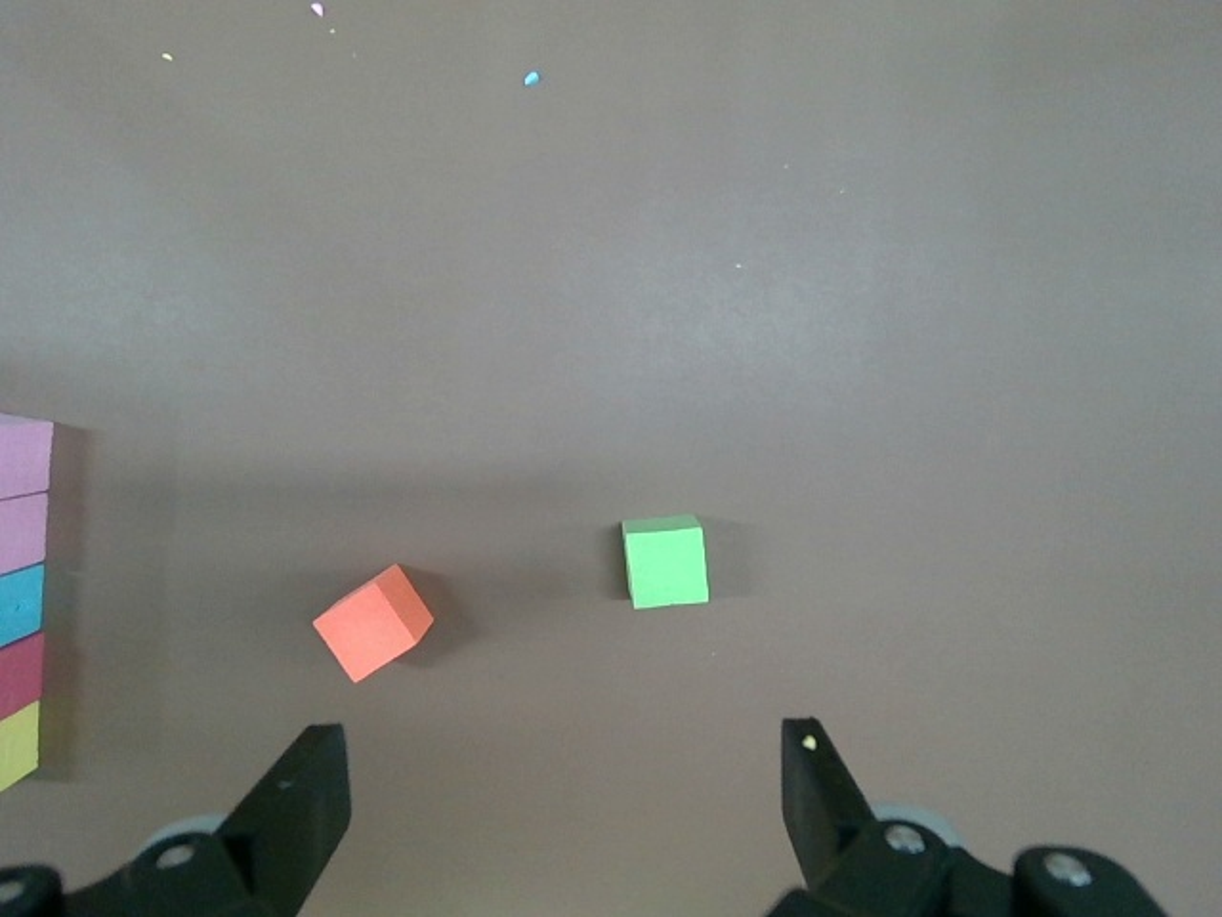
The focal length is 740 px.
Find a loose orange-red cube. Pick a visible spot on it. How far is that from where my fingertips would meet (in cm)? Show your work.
Where the fingertips would meet: pixel (567, 730), depth ~ 16.4 cm
Loose orange-red cube: pixel (373, 621), depth ~ 57.7 cm
Ahead = object depth - fingertip depth = 57.7 - 16.4 = 41.3 cm
Right of the fingertips ~ -17.9 cm
Down from the fingertips ~ 6.6 cm
Total distance = sqrt(ahead**2 + right**2 + down**2) = sqrt(41.3**2 + (-17.9)**2 + 6.6**2) = 45.5 cm
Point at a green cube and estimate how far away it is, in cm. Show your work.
Pixel: (665, 564)
Edges: (661, 519), (670, 606)
Apparent span = sqrt((670 - 661)**2 + (606 - 519)**2) = 87 px
Real span ~ 6.8 cm
Distance from the camera = focal length * real span / apparent span = 740 * 6.8 / 87 = 57.8 cm
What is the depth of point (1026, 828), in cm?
65.2
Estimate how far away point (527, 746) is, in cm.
64.5
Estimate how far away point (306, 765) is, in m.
0.13
